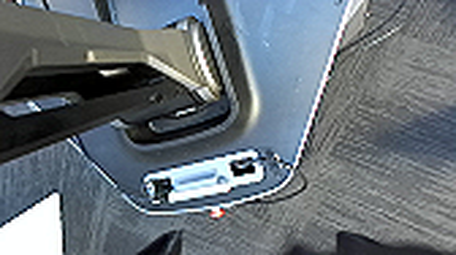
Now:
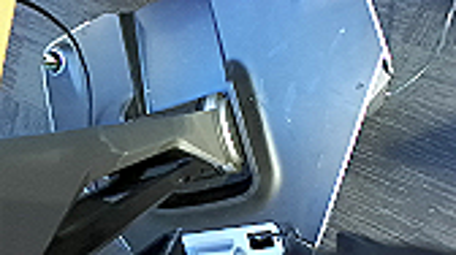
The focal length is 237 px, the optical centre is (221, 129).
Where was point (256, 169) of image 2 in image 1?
[234, 97]
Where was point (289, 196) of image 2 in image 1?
[268, 122]
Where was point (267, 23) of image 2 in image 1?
out of view
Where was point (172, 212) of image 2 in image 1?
[155, 148]
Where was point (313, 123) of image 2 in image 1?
[291, 46]
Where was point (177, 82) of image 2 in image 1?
[149, 14]
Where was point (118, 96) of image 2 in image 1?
hidden
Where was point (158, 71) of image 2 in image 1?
[128, 3]
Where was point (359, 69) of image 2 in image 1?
out of view
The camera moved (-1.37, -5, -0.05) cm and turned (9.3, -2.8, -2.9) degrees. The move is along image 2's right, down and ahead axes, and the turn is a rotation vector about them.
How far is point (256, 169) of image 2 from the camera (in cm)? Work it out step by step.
Match in image 1: (234, 97)
Lens distortion: small
Corrected for the turn = (234, 97) rotated by (-9.3, 2.8, 2.9) degrees = (246, 137)
Shift in y = 137 − 169 = -32 px
Pixels from centre = 137 − 129 = 8 px
Depth = (focal length × move down − pixels from centre × move ahead) / shift = (237 × (-5) − 8 × (-0.05)) / (-32) = (-1185 − (-0.4)) / (-32) = -1184.6 / (-32) = 37.0 cm
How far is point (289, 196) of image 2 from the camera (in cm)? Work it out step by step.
Match in image 1: (268, 122)
Lens distortion: small
Corrected for the turn = (268, 122) rotated by (-9.3, 2.8, 2.9) degrees = (280, 164)
Shift in y = 164 − 196 = -32 px
Pixels from centre = 164 − 129 = 35 px
Depth = (focal length × move down − pixels from centre × move ahead) / shift = (237 × (-5) − 35 × (-0.05)) / (-32) = (-1185 − (-1.75)) / (-32) = -1183.25 / (-32) = 37.0 cm
